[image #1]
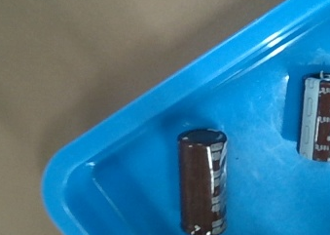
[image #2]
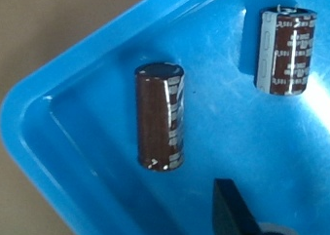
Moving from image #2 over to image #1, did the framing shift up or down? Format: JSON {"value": "up"}
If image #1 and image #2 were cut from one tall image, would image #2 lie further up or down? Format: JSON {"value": "down"}
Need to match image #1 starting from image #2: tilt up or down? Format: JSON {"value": "up"}
